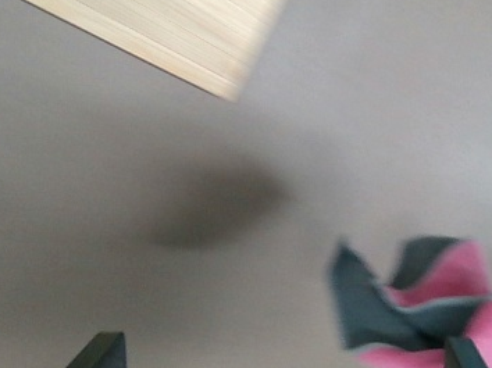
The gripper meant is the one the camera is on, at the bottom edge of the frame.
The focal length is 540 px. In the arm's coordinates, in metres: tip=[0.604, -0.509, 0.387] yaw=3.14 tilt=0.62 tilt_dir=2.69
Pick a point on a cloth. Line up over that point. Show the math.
Cloth: at (396, 324)
Going straight down, the gripper lands at: (66, 112)
Gap right in the image ≈ 0.123 m
Gap up in the image ≈ -0.092 m
Image right, in the arm's axes = (cos(yaw), sin(yaw)) = (cos(3.14), sin(3.14)) = (-1.000, 0.002)
Image up, in the arm's axes = (-sin(yaw), cos(yaw)) = (-0.002, -1.000)
Move = gap right · image right + gap up · image up = 0.123 · (-1.000, 0.002) + (-0.092) · (-0.002, -1.000) = (-0.123, 0.092) m
Goal = tip + move = (0.604, -0.509) + (-0.123, 0.092) = (0.481, -0.417) m
Distance to move = √((-0.123)² + 0.092²) = 0.154 m
Lined up before moving (within 0.02 m)? 0.154 ≥ 0.02, so no
